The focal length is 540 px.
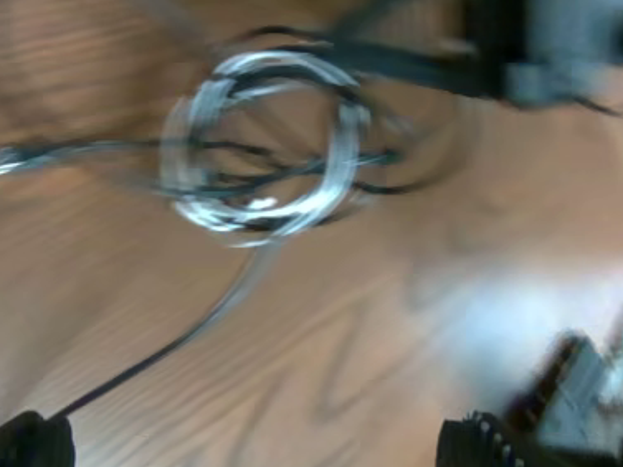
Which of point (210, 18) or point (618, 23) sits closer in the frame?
point (618, 23)

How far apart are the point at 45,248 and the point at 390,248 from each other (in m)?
0.295

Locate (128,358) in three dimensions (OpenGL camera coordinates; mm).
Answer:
(-111, -76, -312)

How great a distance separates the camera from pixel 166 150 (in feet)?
1.186

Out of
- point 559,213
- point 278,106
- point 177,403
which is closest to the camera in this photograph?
point 177,403

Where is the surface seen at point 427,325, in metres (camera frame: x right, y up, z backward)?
(0.104, -0.085, -0.499)

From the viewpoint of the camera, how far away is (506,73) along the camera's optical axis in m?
0.226

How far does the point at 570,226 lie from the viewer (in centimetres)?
72.5

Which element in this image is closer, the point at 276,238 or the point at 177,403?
the point at 177,403

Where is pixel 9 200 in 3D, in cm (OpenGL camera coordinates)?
(-17.1, 1.9, -28.8)

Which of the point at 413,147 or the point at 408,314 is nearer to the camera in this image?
the point at 408,314

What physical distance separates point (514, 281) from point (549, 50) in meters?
0.438

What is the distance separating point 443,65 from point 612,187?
71.0 cm

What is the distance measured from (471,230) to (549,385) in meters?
0.187

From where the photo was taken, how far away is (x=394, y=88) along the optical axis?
544 millimetres

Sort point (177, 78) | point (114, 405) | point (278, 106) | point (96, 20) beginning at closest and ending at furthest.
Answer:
point (114, 405) < point (96, 20) < point (177, 78) < point (278, 106)

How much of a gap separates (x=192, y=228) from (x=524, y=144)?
1.593 feet

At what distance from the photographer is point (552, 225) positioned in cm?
69.4

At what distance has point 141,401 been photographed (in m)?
0.312

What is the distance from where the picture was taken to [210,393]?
1.128 ft

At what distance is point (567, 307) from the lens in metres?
0.674

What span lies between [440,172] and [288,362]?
27.7 cm

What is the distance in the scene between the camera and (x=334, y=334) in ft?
1.392
